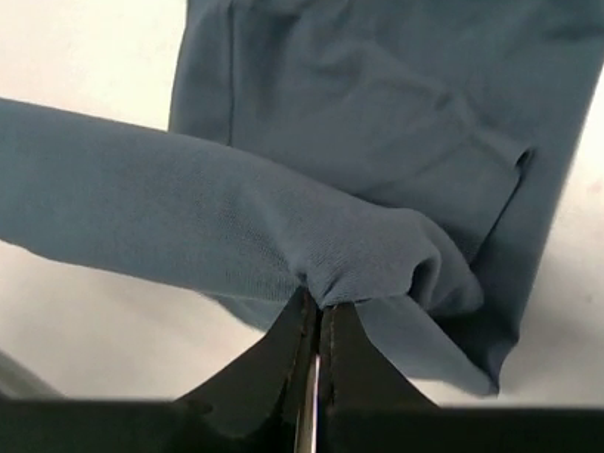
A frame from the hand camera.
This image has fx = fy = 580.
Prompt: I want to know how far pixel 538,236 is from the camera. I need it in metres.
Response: 0.274 metres

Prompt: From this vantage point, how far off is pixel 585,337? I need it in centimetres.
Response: 26.7 centimetres

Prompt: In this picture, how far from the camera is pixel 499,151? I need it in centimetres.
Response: 27.7 centimetres

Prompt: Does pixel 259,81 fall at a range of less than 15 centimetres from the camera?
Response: No

